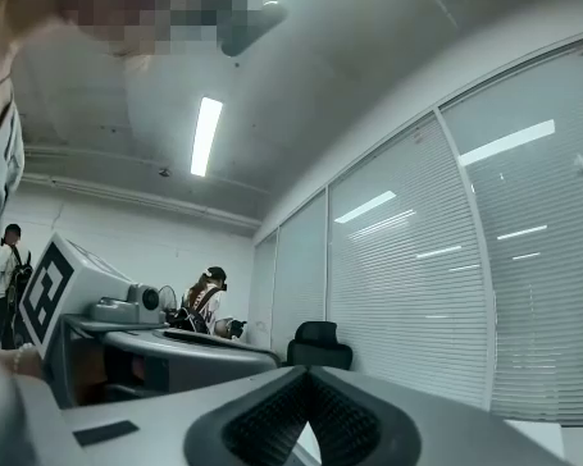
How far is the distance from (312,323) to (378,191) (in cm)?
99.8

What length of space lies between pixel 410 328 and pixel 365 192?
3.072 feet

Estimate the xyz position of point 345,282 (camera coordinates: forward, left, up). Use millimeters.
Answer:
(1251, -367, -333)

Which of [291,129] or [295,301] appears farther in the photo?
[291,129]

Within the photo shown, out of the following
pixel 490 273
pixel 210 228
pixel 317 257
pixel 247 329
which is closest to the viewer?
pixel 490 273

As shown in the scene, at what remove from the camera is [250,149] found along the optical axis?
8.900 ft

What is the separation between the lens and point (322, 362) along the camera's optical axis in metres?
1.013

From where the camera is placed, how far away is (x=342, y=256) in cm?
134.8

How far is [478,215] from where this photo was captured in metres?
0.613

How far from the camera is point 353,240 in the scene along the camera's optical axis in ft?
4.263

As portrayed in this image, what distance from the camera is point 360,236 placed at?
1.241 m

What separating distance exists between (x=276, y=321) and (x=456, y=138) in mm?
2230

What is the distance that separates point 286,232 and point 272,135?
4.291 feet

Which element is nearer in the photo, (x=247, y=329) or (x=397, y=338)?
(x=397, y=338)

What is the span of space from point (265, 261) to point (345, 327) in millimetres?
1793

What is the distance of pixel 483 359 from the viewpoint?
41.6 cm

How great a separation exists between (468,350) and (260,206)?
342.1cm

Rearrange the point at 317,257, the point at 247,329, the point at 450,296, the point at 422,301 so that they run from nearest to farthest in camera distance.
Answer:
the point at 450,296 < the point at 422,301 < the point at 317,257 < the point at 247,329

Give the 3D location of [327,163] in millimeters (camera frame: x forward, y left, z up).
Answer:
(1858, -338, 689)

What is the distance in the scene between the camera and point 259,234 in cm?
322.8

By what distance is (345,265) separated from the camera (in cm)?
129.9

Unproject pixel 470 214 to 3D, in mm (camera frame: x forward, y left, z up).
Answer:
(647, -769, 116)
